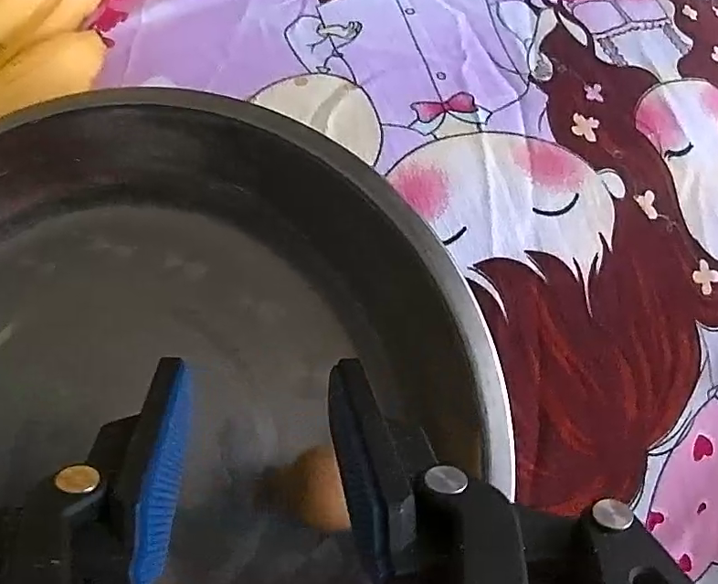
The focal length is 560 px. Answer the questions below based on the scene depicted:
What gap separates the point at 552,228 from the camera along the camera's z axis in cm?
19.3

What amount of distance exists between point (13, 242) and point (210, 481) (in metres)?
0.12

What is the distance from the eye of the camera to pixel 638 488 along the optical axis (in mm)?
164

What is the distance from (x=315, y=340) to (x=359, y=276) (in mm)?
24

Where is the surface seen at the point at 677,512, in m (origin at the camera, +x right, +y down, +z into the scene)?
(0.112, 0.077, 0.161)

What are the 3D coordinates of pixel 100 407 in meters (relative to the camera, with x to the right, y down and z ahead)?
(-0.082, 0.039, 0.166)

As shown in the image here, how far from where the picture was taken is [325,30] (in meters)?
0.23

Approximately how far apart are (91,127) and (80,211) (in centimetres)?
3.3

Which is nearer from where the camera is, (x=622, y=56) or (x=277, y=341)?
(x=277, y=341)

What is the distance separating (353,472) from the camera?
96 millimetres

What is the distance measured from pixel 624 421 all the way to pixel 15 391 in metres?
0.20

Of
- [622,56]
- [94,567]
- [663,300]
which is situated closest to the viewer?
[94,567]

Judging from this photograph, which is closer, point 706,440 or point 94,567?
point 94,567

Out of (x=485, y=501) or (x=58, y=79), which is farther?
(x=58, y=79)

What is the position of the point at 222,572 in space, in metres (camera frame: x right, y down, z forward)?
(-0.037, 0.085, 0.150)

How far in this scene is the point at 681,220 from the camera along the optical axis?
0.20 meters

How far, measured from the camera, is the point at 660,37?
0.770ft

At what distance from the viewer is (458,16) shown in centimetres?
23.7

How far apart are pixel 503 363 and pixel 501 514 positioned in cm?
10.1

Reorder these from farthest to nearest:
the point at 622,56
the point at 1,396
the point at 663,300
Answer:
the point at 622,56 > the point at 663,300 > the point at 1,396

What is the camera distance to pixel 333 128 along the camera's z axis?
20.7 centimetres

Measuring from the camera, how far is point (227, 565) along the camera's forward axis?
0.496ft

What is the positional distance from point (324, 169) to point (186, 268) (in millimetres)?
59
